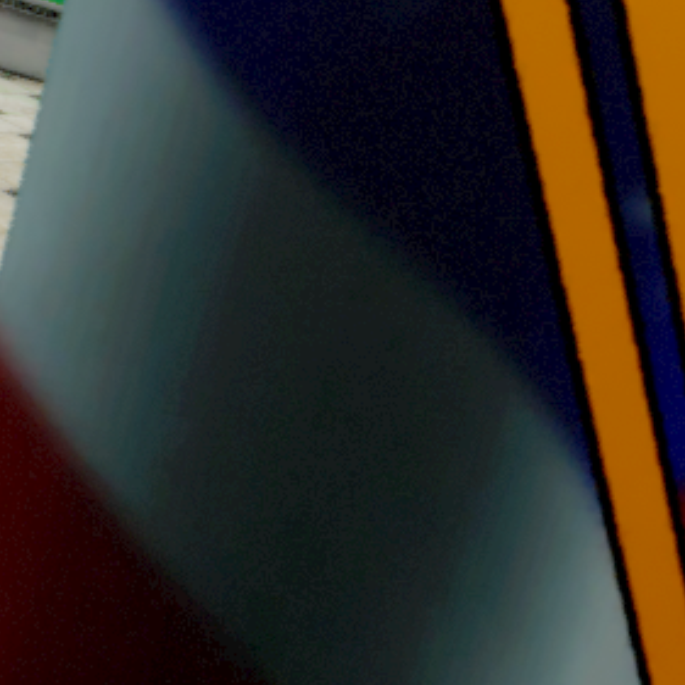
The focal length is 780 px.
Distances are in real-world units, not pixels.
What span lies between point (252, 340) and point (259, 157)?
3.4 inches

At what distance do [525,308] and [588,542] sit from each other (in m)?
0.14

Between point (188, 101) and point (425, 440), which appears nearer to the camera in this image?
point (188, 101)

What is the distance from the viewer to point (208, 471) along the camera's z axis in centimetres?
41

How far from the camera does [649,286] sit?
379 mm

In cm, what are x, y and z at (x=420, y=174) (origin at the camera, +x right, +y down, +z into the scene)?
(4, -8, 36)

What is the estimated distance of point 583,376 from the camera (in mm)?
392

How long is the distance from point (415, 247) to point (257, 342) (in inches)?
3.4

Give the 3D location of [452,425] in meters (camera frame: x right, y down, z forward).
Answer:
(0.06, 0.04, 0.40)

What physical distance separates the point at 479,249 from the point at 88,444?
201 mm

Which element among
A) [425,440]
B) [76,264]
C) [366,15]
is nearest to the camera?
[366,15]

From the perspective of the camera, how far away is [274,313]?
0.38 m

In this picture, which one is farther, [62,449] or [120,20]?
[62,449]

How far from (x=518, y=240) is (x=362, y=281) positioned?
78mm

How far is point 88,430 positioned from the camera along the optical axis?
40 centimetres

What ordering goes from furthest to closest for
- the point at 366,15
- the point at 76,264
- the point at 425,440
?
the point at 425,440 → the point at 76,264 → the point at 366,15

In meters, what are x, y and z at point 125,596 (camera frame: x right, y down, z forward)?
(-0.10, 0.12, 0.42)

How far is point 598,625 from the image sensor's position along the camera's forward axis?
43cm

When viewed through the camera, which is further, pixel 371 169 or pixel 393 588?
pixel 393 588

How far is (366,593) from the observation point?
42 cm

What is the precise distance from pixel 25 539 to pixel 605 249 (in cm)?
30

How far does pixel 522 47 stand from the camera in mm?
346

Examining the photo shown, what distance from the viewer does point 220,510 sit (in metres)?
0.41
